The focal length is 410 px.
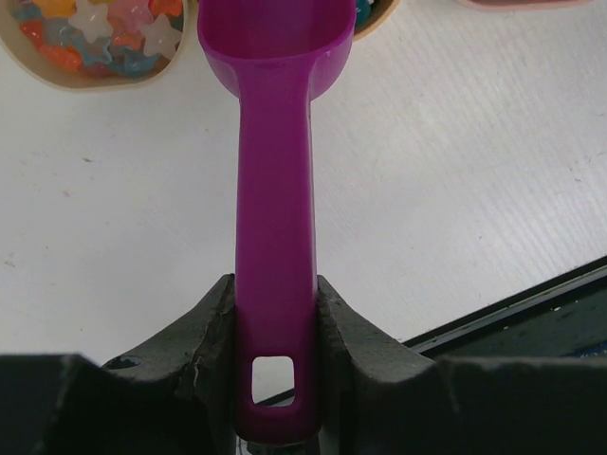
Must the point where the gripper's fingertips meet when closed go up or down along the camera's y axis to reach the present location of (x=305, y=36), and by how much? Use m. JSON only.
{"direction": "up", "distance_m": 0.085}

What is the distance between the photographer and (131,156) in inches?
10.86

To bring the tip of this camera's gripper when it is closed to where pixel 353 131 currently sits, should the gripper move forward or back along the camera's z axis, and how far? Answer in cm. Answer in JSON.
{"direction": "forward", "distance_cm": 11.3}

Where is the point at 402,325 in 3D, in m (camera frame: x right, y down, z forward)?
(0.083, 0.082, 0.349)

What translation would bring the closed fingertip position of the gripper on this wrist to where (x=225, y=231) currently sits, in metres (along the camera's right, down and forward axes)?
(-0.049, -0.017, 0.157)

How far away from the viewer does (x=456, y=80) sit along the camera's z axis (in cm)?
24.3

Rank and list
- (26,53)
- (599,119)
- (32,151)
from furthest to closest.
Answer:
1. (32,151)
2. (599,119)
3. (26,53)

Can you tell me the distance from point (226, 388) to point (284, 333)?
0.021 metres

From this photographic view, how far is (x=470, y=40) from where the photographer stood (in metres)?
0.231

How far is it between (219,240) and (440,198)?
16.1 centimetres

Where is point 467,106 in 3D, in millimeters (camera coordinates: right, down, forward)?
(97, -72, 251)

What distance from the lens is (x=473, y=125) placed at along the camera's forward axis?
0.257 meters

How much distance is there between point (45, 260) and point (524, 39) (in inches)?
14.65

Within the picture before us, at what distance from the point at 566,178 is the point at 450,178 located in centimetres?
7.4

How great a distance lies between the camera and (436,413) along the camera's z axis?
3.6 centimetres

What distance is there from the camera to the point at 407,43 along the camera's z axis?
23.3 cm

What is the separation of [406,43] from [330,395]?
0.211 metres

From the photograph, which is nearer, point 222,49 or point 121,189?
point 222,49

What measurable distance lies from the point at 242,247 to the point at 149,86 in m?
0.186

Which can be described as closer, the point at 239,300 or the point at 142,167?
the point at 239,300

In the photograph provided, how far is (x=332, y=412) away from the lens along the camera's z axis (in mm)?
76

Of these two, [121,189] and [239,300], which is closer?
[239,300]

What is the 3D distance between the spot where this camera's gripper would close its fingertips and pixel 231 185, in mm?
150

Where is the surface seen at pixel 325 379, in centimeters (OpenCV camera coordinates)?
(0.5, 3.3, 8.9)

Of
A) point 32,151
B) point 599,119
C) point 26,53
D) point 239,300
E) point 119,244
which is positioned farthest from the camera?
point 119,244

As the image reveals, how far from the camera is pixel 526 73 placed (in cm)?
24.0

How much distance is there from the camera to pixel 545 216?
0.288 m
